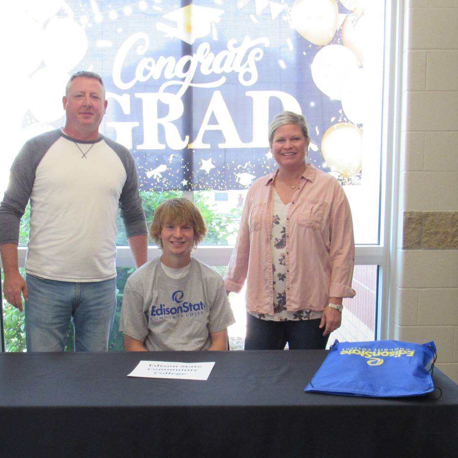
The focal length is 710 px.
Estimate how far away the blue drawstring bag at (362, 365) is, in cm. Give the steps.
Opposite edges: (305, 387), (433, 390)
Physical size ~ 35.0 cm
Size in pixels = sqrt((433 - 305)**2 + (390 - 387)**2) = 128 px
Depth = focal length * physical size / size in pixels = 710 * 35.0 / 128 = 194.1 cm
